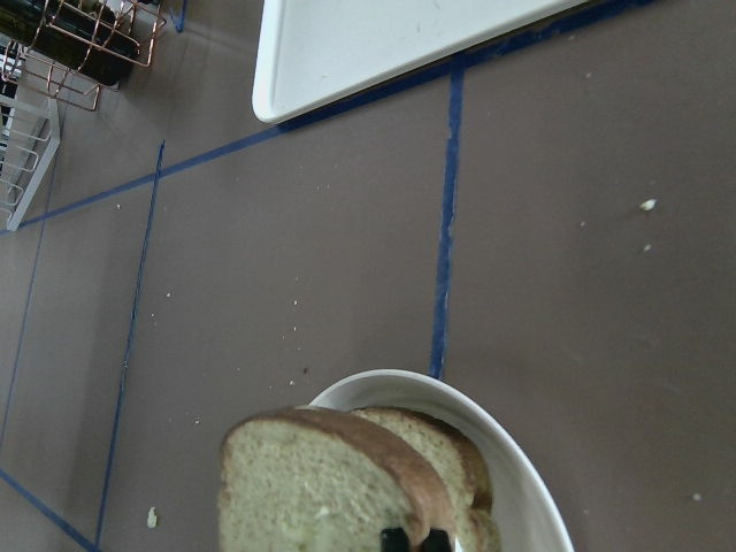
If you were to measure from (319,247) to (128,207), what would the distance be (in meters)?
0.36

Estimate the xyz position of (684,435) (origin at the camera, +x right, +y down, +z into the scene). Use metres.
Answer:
(0.125, 0.064, 0.210)

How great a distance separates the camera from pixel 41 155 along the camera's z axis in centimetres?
92.8

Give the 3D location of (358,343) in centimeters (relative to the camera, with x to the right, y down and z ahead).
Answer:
(-0.7, 4.4, 33.9)

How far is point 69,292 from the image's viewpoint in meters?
0.73

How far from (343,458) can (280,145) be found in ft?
1.10

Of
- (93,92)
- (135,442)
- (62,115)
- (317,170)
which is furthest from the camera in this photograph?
(62,115)

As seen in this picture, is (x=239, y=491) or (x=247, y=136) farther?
(x=247, y=136)

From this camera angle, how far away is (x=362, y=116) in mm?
377

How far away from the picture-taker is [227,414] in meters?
0.42

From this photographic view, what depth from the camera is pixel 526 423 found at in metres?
0.25

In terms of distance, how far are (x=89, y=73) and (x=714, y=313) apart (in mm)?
767

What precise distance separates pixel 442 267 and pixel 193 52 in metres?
0.44

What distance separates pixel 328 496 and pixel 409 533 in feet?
0.09

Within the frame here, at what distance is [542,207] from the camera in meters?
0.27

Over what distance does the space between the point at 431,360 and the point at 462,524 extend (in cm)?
8.9

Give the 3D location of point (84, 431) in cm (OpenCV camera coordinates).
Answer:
(-32.4, 18.0, 60.5)

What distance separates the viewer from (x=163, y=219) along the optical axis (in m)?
0.57

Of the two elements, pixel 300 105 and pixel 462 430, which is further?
pixel 300 105

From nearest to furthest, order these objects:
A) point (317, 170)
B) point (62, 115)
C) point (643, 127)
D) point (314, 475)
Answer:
point (314, 475), point (643, 127), point (317, 170), point (62, 115)

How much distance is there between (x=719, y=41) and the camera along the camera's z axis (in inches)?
8.92

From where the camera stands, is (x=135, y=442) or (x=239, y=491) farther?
(x=135, y=442)

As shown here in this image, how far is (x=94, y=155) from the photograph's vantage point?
29.73 inches
